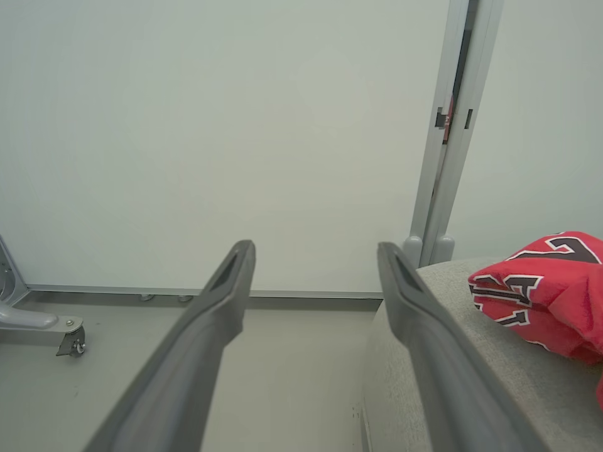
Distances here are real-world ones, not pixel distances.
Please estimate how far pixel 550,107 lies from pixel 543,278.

0.499 metres

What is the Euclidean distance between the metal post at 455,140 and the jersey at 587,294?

0.461 metres

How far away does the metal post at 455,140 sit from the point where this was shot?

0.582 metres

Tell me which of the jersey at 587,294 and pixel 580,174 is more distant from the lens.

pixel 580,174

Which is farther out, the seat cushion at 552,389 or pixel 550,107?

pixel 550,107

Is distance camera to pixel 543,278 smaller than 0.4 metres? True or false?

true

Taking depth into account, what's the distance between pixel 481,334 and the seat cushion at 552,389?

0.068 metres

